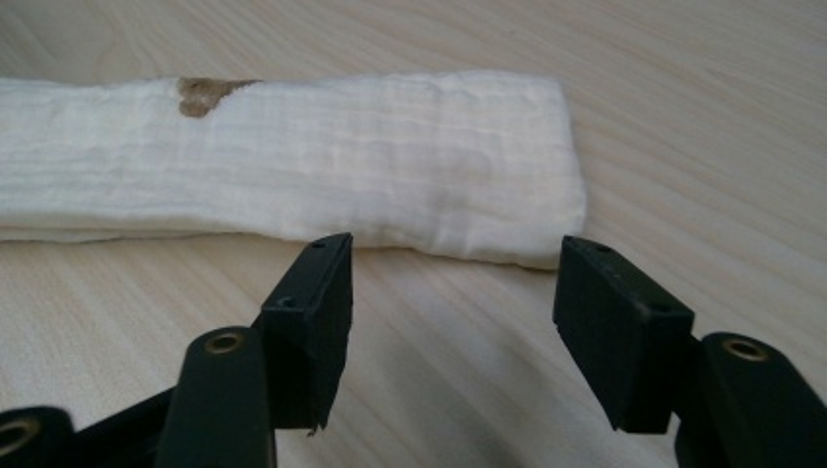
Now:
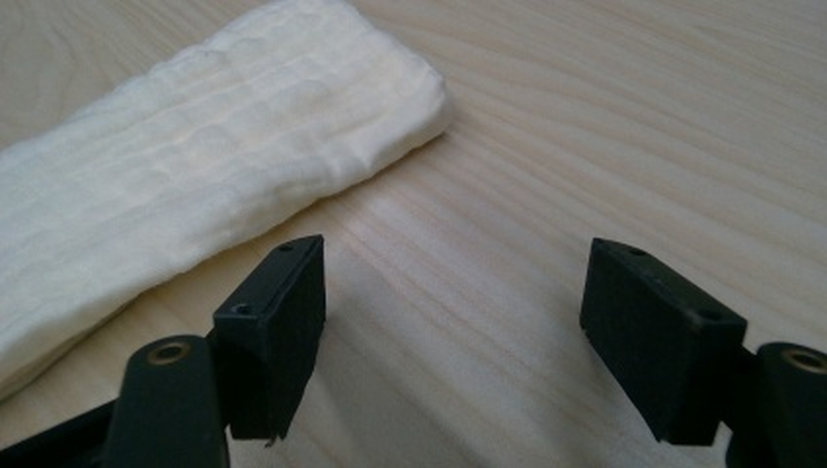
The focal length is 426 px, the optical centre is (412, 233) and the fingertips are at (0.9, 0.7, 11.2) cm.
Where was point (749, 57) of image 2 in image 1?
[752, 100]
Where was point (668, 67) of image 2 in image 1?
[678, 106]
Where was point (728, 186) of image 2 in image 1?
[724, 215]
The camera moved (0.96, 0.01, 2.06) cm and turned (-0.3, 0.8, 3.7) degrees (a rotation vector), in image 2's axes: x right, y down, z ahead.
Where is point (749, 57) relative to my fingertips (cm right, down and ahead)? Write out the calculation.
Same point in image 1: (752, 100)
Lens distortion: small
Corrected for the turn = (752, 100) rotated by (0.3, -0.8, -3.7) degrees = (734, 78)
Parallax in y = 78 - 57 = 21 px
Pixels from centre = 78 - 233 = -155 px
Depth = (focal length * move down - pixels from centre * move ahead) / parallax = (426 * 0.01 - (-155) * 2.06) / 21 = (4.26 - (-319.3)) / 21 = 323.56 / 21 = 15.4 cm
Right of the camera ≈ 12.3 cm
Down from the camera ≈ -6.5 cm
From the fingertips = (right, down, depth) - fingertips = (12.3, -6.5, 15.4) - (0.9, 0.7, 11.2) = (11.4, -7.2, 4.2) cm
Would the fingertips close on that exact spot? no
